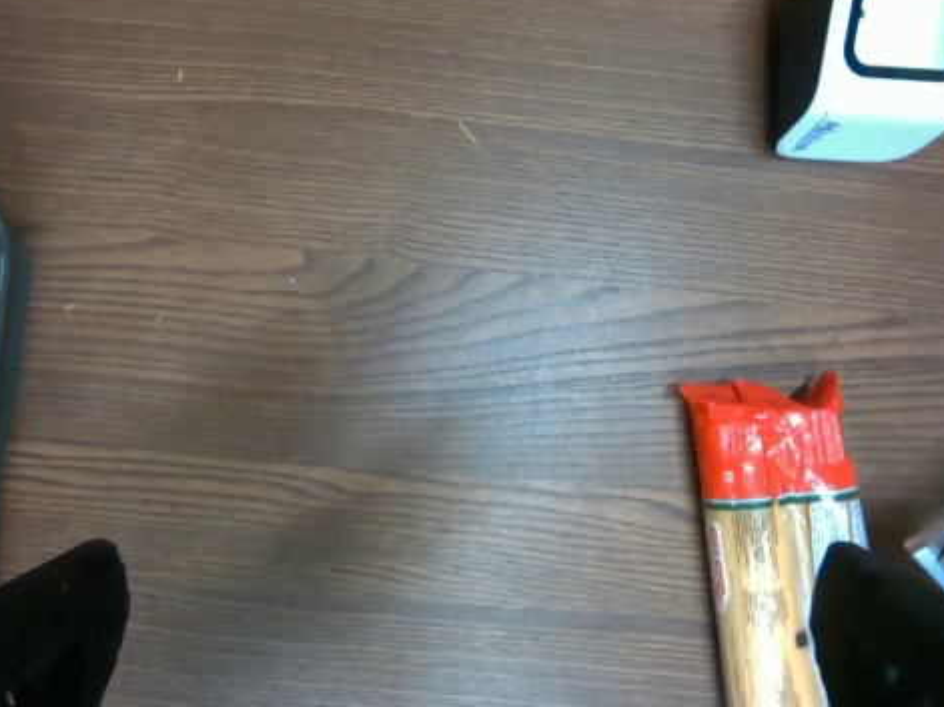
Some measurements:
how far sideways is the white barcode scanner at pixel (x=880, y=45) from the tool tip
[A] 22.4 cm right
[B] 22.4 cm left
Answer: A
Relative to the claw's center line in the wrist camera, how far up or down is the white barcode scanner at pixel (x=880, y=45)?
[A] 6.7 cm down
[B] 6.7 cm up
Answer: B
